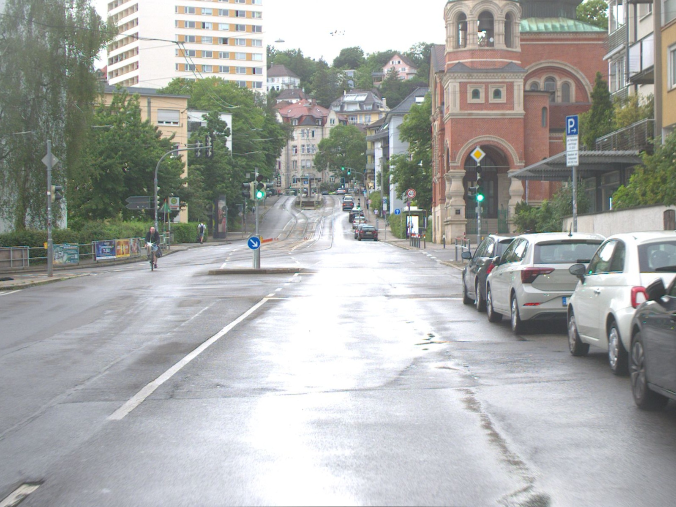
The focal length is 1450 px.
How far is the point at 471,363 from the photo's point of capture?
58.4 feet

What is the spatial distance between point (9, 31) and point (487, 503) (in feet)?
216

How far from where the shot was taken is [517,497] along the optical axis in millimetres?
9077

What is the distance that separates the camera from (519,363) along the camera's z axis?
17.4 m

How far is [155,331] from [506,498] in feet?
47.4

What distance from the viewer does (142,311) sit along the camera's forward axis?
93.7 ft

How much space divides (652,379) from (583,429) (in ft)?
2.78

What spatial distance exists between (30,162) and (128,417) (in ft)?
186

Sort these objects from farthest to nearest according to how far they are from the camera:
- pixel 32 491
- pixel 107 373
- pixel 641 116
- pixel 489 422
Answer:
1. pixel 641 116
2. pixel 107 373
3. pixel 489 422
4. pixel 32 491

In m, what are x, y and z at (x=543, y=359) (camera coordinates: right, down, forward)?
(2.60, 1.33, 18.27)

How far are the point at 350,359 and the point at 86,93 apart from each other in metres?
54.0

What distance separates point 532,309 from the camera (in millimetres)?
20362

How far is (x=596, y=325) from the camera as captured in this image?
1661 centimetres

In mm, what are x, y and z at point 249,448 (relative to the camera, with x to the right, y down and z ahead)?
(-673, 1473, 10984)

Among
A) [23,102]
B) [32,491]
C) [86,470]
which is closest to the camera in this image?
[32,491]

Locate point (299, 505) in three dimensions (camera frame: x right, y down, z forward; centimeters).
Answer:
(-23, 151, 871)

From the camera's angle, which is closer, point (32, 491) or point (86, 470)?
point (32, 491)

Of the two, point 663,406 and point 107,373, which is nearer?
point 663,406

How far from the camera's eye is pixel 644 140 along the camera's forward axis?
48.7 metres

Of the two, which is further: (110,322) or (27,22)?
(27,22)

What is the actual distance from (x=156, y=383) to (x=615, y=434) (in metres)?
5.53

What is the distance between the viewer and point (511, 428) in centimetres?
1213

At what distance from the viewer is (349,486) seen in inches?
369
